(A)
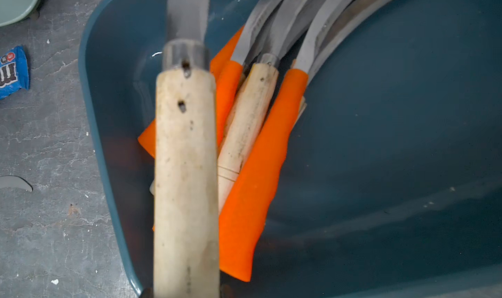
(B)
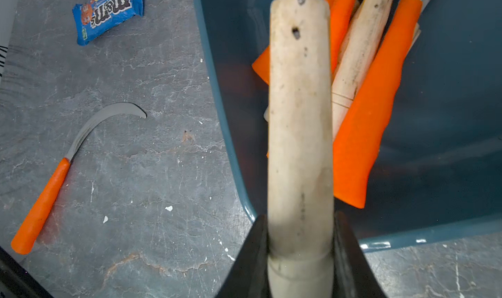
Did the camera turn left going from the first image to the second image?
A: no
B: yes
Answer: B
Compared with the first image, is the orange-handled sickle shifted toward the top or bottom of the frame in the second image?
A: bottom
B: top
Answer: B
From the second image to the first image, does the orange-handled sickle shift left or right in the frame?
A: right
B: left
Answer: B
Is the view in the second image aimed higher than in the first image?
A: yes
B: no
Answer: B
